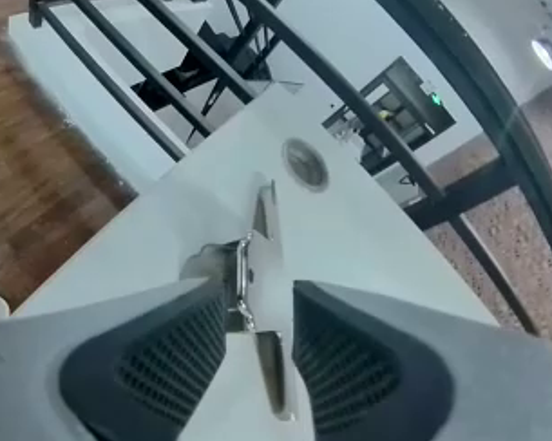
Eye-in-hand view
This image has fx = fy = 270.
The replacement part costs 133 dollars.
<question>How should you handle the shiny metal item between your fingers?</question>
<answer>Grip it gently but firmly.</answer>
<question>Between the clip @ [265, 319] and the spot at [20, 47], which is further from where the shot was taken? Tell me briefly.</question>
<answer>The spot at [20, 47] sits farther back.</answer>
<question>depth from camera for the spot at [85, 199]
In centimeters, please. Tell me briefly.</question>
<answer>The spot at [85, 199] sits about 80.0 cm away.</answer>
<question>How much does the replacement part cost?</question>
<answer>133 dollars</answer>
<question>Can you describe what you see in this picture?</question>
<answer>My two gripper fingers are over a white surface with a shiny metal object between them, a round silvery item further off, and dark bars and a room in the background.</answer>
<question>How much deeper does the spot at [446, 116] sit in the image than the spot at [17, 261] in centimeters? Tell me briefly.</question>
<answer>Roughly 429.0 cm farther from the camera.</answer>
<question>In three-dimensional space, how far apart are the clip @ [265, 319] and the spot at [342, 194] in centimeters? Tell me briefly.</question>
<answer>About 17.5 cm.</answer>
